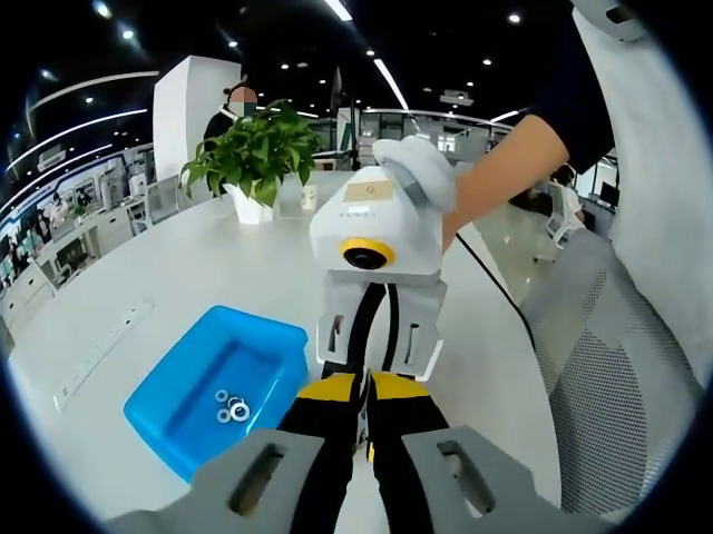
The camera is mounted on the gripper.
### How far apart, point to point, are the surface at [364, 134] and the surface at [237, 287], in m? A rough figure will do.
6.08 m.

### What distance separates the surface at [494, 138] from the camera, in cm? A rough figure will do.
461 cm.

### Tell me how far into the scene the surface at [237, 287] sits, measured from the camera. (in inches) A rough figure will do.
14 in.

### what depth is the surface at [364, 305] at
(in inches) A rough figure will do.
6 in.

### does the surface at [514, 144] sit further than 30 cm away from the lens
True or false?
False.

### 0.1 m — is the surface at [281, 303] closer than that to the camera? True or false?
False.

